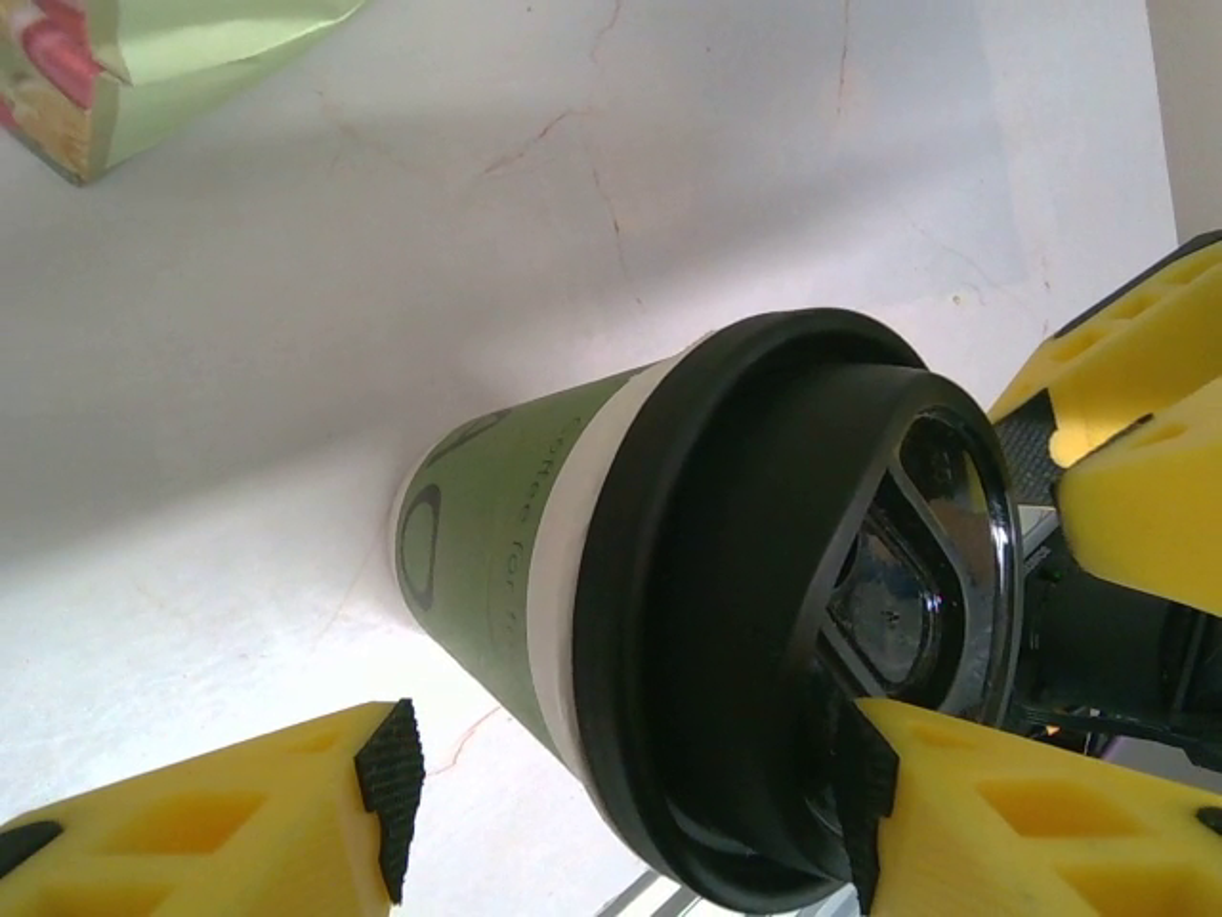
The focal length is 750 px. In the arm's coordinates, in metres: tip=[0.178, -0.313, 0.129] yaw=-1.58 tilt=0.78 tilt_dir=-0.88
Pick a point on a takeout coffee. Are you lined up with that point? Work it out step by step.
Takeout coffee: pixel (501, 574)
Where the gripper would land, going straight down: (624, 737)
Error right in the picture ≈ -0.002 m
Error up in the picture ≈ 0.018 m
Picture right, in the arm's axes = (cos(yaw), sin(yaw)) = (cos(-1.58), sin(-1.58)) = (-0.009, -1.000)
Picture up, in the arm's axes = (-sin(yaw), cos(yaw)) = (1.000, -0.009)
Move = error right × picture right + error up × picture up = -0.002 × (-0.009, -1.000) + 0.018 × (1.000, -0.009) = (0.018, 0.002) m
Target = tip + move = (0.178, -0.313) + (0.018, 0.002) = (0.196, -0.311) m
Length of the move = √(0.018² + 0.002²) = 0.018 m
Lined up (within 0.02 m)? 0.018 < 0.02, so yes
